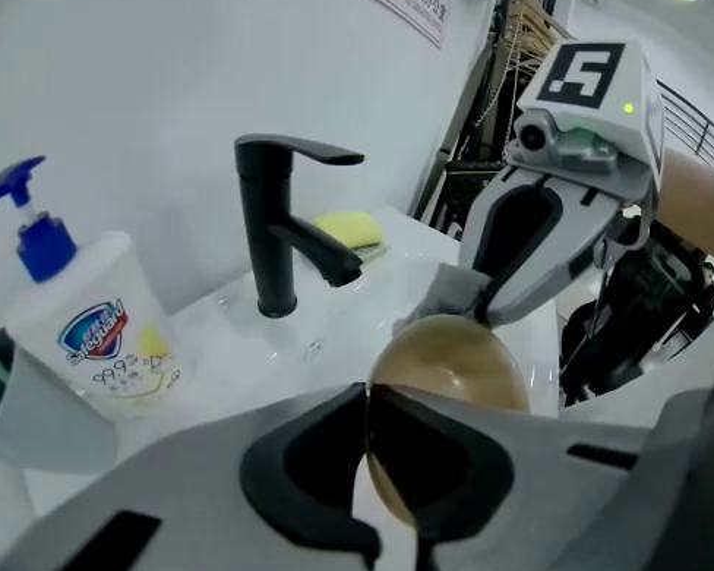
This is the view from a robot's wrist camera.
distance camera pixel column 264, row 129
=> 20.9 centimeters
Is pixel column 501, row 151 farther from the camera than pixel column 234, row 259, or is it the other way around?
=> pixel column 501, row 151
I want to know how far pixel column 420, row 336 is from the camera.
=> 13.0 centimeters
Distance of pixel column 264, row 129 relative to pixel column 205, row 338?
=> 23.8 centimeters
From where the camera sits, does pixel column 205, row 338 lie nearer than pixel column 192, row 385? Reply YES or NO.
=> NO
